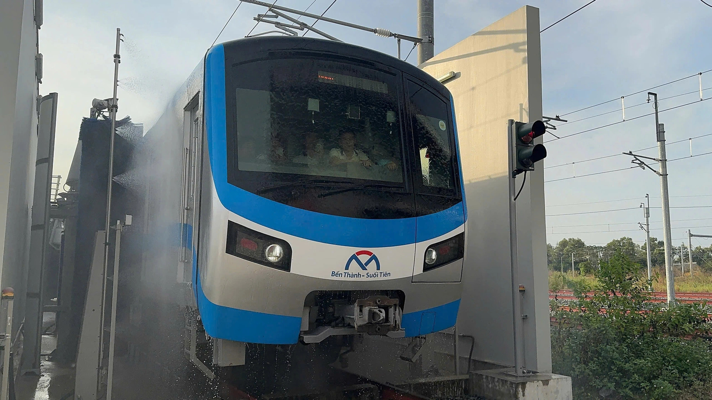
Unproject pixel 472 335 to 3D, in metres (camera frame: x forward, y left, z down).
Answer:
(7.09, -1.48, 1.73)

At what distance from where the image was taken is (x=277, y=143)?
4457 mm

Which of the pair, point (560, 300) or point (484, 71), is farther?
point (560, 300)

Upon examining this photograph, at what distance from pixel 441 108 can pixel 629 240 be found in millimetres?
41309

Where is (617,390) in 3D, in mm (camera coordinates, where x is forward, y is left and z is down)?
(7652, -3591, 2622)

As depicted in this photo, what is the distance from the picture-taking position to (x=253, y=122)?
14.6 ft

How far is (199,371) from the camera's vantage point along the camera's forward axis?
22.3 ft

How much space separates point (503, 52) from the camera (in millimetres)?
6875

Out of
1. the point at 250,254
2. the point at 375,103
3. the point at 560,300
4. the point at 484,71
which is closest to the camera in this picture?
the point at 250,254

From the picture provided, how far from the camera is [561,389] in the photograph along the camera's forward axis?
607 cm

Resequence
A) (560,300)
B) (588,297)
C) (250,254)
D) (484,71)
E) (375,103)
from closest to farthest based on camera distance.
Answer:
(250,254) < (375,103) < (484,71) < (588,297) < (560,300)

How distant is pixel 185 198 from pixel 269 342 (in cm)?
172

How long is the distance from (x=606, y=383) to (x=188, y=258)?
603 cm

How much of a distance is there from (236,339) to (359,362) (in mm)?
2406

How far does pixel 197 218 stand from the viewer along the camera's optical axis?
4.58 meters

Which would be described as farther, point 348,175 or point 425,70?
point 425,70

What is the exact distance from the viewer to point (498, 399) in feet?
19.3

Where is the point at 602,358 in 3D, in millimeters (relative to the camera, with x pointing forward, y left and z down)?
(7965, -3519, 2266)

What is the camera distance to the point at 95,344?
17.1 ft

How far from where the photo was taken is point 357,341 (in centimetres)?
558

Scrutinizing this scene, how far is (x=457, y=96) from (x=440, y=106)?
8.04 feet

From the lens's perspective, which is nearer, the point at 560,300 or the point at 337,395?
the point at 337,395

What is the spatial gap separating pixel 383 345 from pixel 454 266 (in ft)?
5.05
